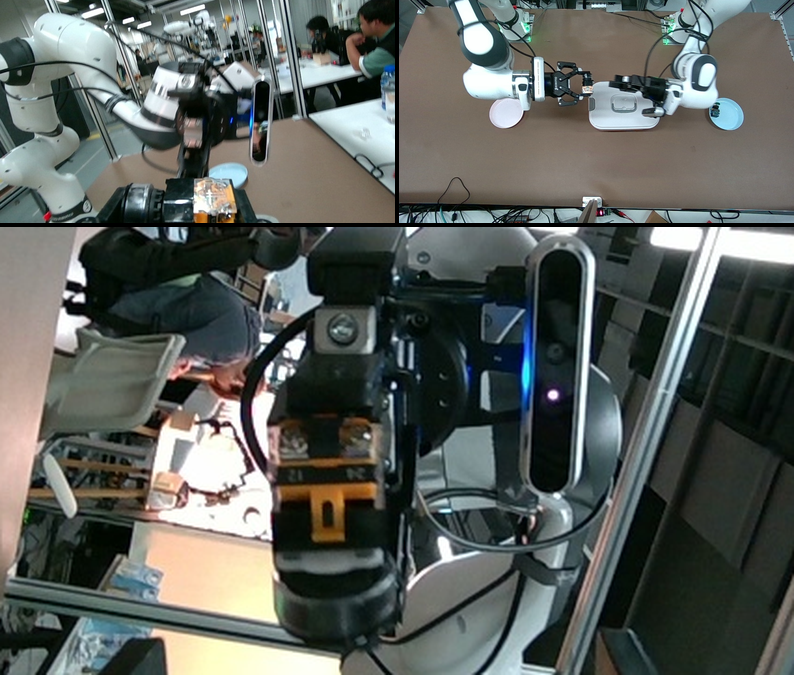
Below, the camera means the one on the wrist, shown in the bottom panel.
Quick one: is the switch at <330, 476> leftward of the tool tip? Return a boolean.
true
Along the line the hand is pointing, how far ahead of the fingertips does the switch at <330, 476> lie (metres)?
0.159 m
